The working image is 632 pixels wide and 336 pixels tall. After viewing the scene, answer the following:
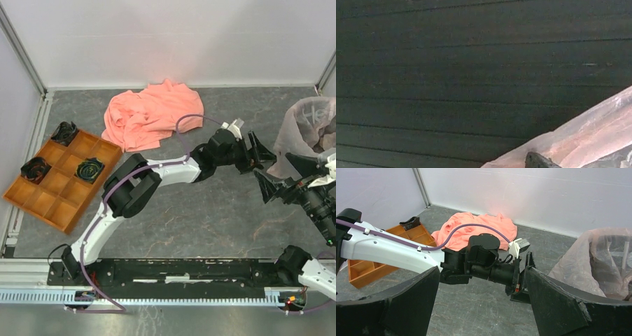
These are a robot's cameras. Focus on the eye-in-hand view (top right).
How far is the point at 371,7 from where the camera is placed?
0.501 feet

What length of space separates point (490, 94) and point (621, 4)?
2.07 inches

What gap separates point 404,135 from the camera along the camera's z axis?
157 mm

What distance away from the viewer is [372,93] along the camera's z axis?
156 mm

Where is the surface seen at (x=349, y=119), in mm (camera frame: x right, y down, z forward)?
(-63, 16, 164)

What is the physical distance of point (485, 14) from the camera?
0.454 ft

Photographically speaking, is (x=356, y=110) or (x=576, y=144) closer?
(x=576, y=144)

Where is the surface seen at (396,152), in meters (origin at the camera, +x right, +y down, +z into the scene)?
(-0.040, 0.031, 0.162)

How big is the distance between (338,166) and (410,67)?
76 millimetres

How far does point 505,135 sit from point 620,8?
0.190ft

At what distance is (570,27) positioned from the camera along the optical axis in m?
0.132

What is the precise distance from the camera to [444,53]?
14.3 cm

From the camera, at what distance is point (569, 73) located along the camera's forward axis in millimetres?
133

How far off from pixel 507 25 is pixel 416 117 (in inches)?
2.08

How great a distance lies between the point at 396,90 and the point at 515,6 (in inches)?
2.30

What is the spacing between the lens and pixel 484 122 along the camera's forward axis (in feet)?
0.473

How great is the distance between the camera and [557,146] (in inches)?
5.30

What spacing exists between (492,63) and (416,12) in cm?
3.7

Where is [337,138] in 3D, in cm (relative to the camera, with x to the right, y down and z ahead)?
(-7.3, 2.7, 17.2)
